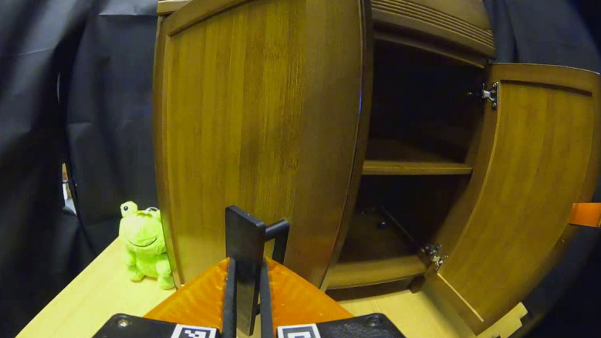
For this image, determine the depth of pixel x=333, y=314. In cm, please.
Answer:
roughly 8.6cm
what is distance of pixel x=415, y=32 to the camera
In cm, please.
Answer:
roughly 25.3cm
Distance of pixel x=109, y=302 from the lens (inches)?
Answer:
roughly 12.2in
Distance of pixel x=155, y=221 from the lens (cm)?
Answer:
roughly 40.8cm
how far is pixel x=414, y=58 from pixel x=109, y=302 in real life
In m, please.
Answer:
roughly 0.767m
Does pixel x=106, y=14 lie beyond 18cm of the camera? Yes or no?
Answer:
yes
